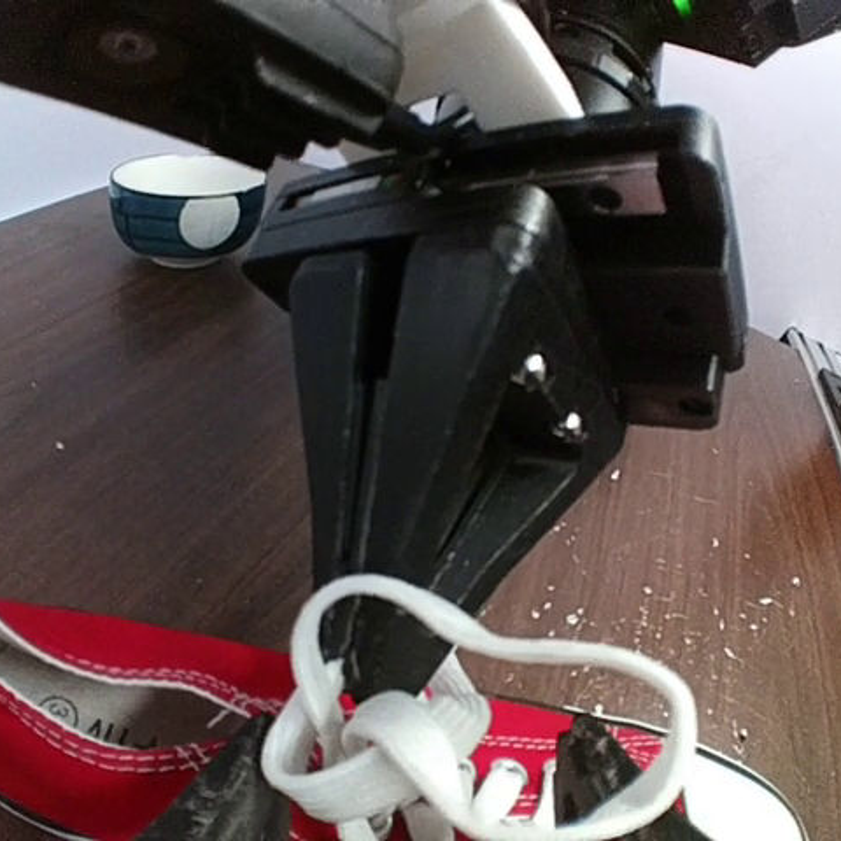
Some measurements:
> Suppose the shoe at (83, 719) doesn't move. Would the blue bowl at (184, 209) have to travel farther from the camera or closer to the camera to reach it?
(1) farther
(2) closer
2
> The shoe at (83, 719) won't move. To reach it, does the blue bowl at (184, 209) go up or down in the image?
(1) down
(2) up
1
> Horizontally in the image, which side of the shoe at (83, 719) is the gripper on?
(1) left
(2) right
2
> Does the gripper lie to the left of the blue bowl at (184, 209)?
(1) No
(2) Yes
1
